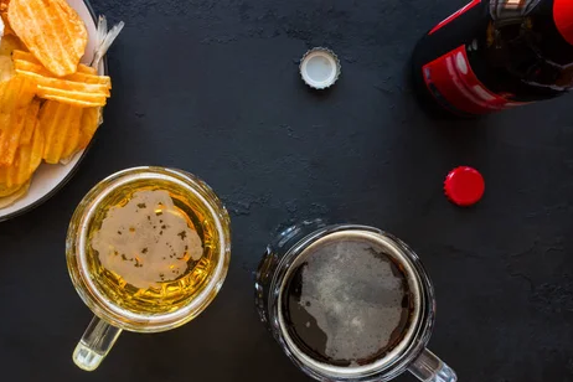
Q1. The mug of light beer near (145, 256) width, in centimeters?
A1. Maybe 14.0 cm.

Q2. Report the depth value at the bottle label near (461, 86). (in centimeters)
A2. Approximately 62.5 cm.

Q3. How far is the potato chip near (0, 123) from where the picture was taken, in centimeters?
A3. Maybe 62.5 cm.

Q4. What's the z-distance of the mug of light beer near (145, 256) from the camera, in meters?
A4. Estimated at 0.629 m.

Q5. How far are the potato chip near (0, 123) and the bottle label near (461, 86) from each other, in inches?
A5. Estimated: 11.3 in.

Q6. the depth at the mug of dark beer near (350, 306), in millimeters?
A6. That's 622 mm.

